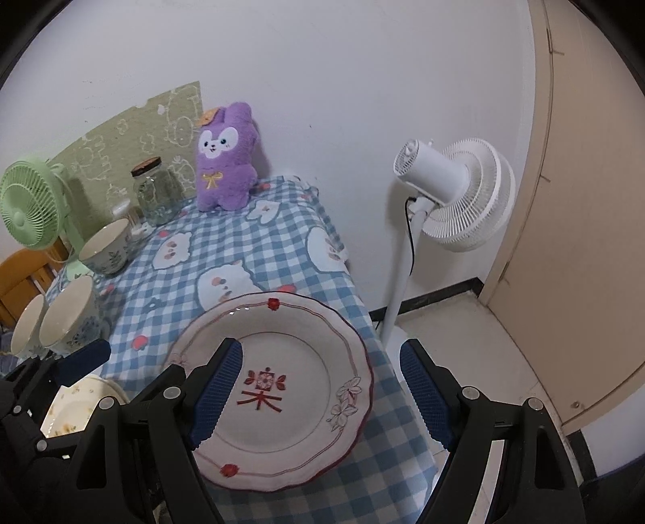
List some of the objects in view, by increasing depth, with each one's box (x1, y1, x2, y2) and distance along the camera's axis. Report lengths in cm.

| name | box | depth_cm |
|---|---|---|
| white plate | [166, 292, 373, 491] | 18.1 |
| glass jar | [131, 157, 183, 226] | 40.2 |
| purple plush toy | [196, 102, 259, 212] | 40.4 |
| white fan | [380, 138, 516, 363] | 44.2 |

